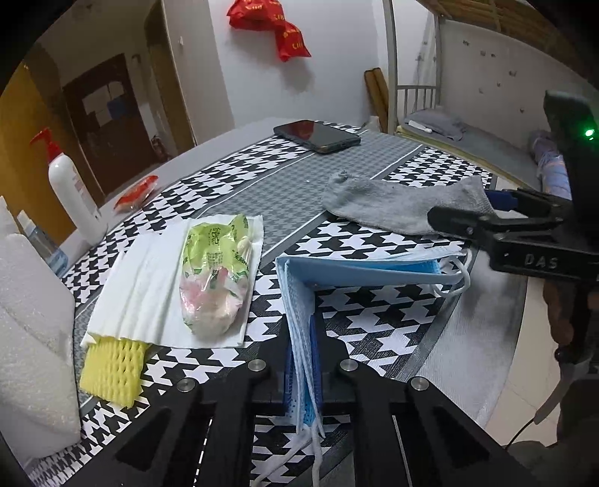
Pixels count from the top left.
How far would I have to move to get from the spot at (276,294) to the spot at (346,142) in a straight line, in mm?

255 millimetres

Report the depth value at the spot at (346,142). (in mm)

297 millimetres

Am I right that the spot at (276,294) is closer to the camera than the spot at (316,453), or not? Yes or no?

no

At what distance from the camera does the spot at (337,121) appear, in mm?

1623 millimetres

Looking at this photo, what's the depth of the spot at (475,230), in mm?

113 millimetres

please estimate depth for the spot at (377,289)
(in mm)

144 millimetres

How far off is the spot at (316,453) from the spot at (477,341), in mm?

115 millimetres

